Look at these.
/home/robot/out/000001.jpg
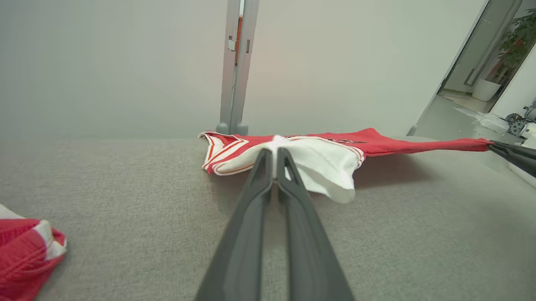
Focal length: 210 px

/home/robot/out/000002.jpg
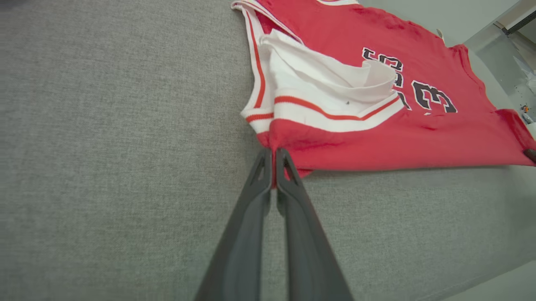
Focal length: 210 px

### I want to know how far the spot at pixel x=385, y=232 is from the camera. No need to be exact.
Roughly 17 cm

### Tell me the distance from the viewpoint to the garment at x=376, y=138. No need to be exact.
Roughly 18 cm

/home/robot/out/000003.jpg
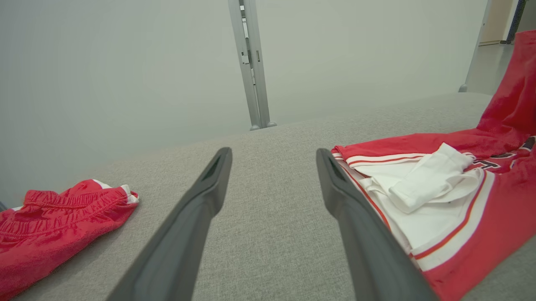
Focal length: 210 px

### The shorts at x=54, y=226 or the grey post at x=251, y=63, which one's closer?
The shorts

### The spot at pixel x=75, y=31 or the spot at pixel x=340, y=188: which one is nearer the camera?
The spot at pixel x=340, y=188

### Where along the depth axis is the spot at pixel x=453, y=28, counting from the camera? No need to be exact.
Roughly 77 cm

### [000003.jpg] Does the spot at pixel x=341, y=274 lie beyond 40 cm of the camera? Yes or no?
No

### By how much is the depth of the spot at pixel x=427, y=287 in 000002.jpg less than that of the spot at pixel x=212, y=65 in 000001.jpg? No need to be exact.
39 cm

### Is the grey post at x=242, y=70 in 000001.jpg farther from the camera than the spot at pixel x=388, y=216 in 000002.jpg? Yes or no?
Yes

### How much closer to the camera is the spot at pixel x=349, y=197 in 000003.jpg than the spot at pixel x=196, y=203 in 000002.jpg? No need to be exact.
5 cm

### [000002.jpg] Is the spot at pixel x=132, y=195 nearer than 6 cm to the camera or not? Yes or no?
No

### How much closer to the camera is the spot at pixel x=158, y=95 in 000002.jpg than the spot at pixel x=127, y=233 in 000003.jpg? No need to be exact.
10 cm

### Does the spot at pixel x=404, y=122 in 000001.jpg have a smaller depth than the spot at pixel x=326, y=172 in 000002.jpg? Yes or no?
No

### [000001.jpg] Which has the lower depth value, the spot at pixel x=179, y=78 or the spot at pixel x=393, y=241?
The spot at pixel x=393, y=241

